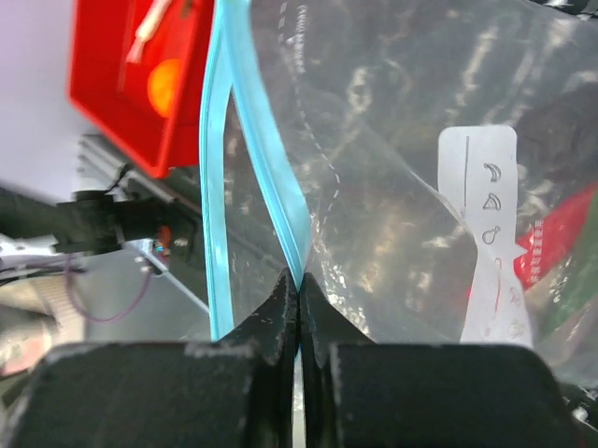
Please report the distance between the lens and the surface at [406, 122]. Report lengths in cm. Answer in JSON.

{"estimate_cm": 32.6}

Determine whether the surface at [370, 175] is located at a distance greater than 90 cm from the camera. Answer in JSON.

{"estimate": false}

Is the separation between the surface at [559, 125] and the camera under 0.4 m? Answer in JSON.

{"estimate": true}

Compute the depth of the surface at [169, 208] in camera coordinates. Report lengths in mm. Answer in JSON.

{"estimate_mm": 565}

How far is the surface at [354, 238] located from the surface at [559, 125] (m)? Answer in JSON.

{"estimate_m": 0.186}

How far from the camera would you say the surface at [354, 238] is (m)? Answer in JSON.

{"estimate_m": 0.358}

